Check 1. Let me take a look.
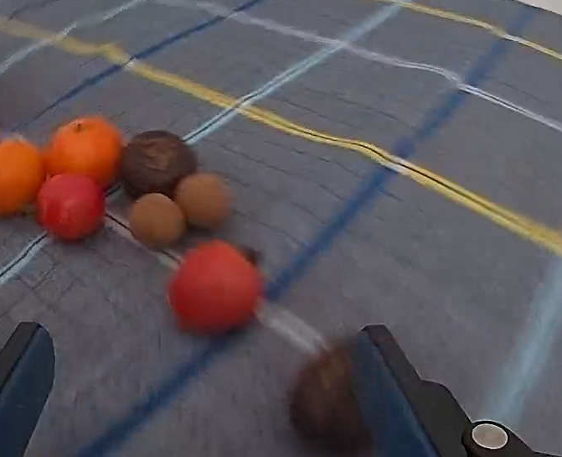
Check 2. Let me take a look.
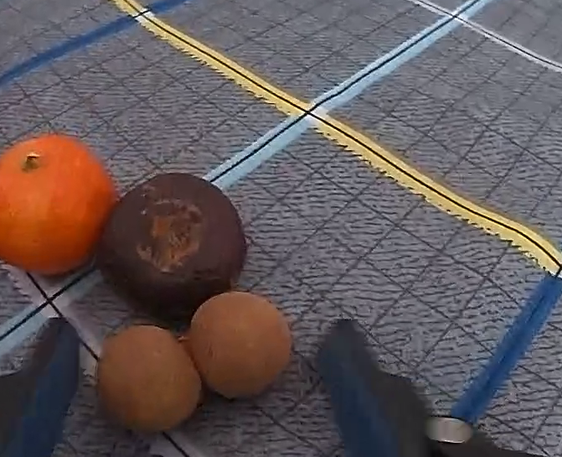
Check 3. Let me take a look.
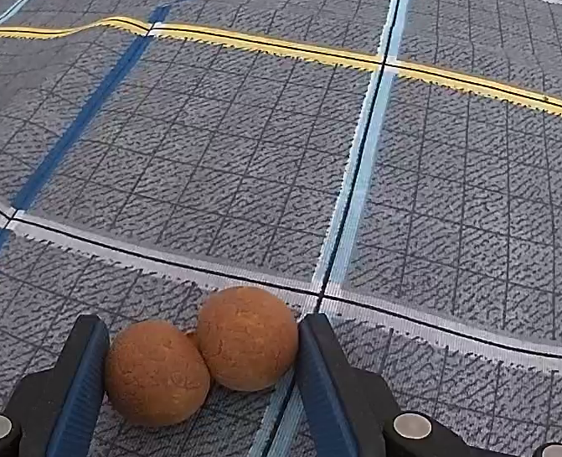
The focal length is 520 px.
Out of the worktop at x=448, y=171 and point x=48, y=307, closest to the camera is point x=48, y=307.
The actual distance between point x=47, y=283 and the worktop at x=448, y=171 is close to 133 mm.
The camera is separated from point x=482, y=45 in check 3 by 213 mm.
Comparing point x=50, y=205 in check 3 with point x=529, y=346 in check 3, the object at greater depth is point x=50, y=205 in check 3.
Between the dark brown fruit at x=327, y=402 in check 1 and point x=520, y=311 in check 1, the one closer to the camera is the dark brown fruit at x=327, y=402 in check 1.
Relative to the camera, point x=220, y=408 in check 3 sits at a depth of 121 mm.
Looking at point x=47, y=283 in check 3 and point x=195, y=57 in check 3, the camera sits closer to point x=47, y=283 in check 3.
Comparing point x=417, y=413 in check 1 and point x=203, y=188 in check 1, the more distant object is point x=203, y=188 in check 1.
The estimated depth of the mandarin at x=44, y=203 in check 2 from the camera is 121 mm.
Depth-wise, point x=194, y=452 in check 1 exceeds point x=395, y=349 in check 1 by 57 mm.
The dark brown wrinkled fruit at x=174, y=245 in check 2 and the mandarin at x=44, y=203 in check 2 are 35 mm apart.
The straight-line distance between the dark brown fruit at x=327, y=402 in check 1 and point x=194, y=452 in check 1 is 49 mm.
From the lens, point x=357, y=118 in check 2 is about 181 mm away.
